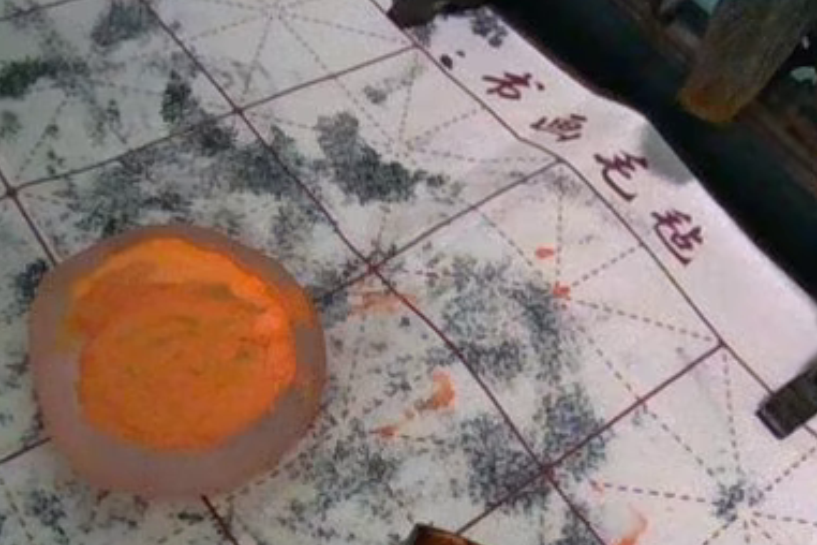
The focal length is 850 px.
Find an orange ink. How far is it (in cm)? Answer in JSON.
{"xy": [172, 320], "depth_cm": 28.2}
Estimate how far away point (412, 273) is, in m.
0.320
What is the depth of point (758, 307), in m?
0.337
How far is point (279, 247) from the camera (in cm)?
32.3
